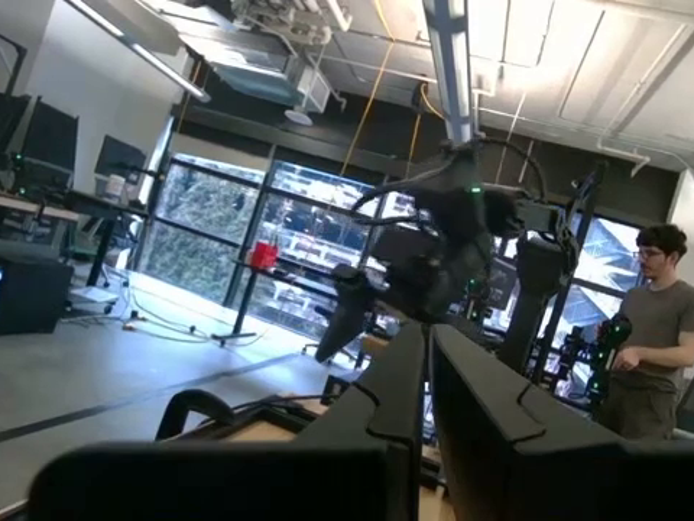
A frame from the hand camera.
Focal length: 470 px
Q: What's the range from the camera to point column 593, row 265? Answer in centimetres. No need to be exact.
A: 417 cm
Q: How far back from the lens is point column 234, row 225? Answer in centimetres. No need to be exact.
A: 516 cm
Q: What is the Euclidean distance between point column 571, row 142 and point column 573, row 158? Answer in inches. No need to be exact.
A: 6 in
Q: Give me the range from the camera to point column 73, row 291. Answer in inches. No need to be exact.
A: 172 in
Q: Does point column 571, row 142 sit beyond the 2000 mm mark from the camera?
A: yes
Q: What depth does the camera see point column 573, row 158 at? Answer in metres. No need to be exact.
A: 4.30 m
